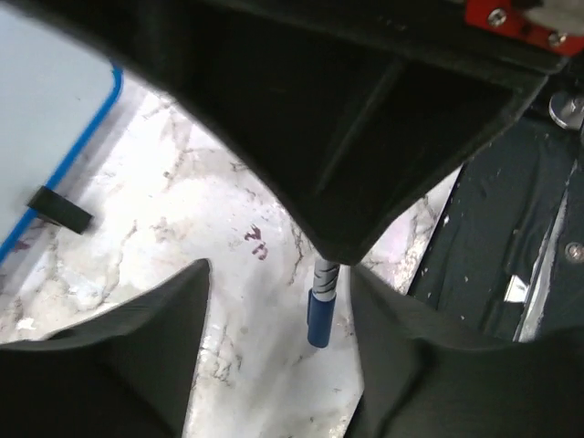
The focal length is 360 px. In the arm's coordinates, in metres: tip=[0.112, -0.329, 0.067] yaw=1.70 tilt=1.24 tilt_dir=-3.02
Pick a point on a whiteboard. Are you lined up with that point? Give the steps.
Whiteboard: pixel (59, 87)
Spot straight below the gripper: (281, 292)
Error right in the image ≈ -0.119 m
Error up in the image ≈ 0.099 m
Image right, in the arm's axes = (cos(yaw), sin(yaw)) = (cos(1.70), sin(1.70)) = (-0.129, 0.992)
Image up, in the arm's axes = (-sin(yaw), cos(yaw)) = (-0.992, -0.129)
Move = error right * image right + error up * image up = -0.119 * (-0.129, 0.992) + 0.099 * (-0.992, -0.129) = (-0.083, -0.131) m
Goal = tip + move = (0.112, -0.329) + (-0.083, -0.131) = (0.029, -0.460) m
Length of the move = sqrt((-0.083)^2 + (-0.131)^2) = 0.155 m
Lined up (within 0.02 m)? 0.155 >= 0.02, so no
